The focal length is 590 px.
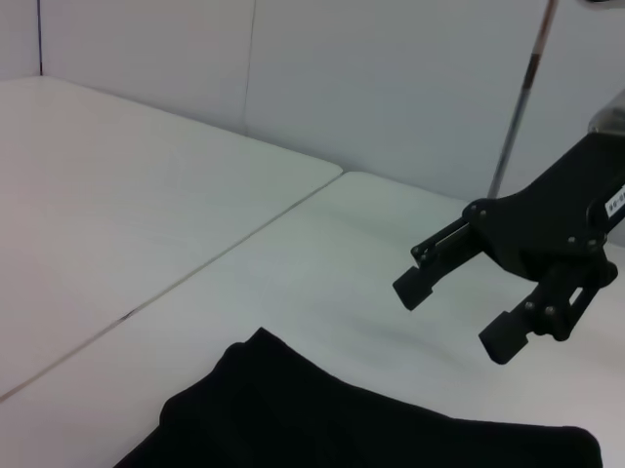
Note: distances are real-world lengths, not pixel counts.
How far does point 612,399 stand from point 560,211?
0.19m

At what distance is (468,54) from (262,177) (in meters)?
0.30

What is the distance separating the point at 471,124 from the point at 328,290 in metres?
0.35

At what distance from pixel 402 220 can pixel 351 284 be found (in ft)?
0.58

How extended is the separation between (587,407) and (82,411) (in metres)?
0.35

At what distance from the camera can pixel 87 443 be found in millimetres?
345

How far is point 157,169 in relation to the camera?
0.73 metres

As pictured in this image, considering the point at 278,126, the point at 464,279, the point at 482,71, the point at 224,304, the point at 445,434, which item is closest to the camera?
the point at 445,434

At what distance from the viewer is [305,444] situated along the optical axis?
0.36 metres

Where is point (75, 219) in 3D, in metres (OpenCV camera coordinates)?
(-0.224, -0.017, 0.583)

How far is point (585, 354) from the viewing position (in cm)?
50.7

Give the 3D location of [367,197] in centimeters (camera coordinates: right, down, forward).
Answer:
(7.8, -5.1, 75.2)

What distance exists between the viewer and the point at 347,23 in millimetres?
784

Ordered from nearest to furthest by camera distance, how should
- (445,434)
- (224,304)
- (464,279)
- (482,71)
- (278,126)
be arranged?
(445,434)
(224,304)
(464,279)
(482,71)
(278,126)

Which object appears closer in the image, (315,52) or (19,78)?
(315,52)

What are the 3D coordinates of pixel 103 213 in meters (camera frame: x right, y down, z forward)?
(-0.205, -0.025, 0.604)

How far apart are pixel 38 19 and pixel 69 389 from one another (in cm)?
79.8

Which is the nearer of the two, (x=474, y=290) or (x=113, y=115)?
(x=474, y=290)

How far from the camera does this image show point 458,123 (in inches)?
30.32

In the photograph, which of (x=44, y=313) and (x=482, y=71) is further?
(x=482, y=71)

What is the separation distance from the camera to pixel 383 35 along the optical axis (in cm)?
77.0

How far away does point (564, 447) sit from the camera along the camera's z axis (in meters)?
0.38

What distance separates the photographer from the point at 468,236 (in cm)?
40.0
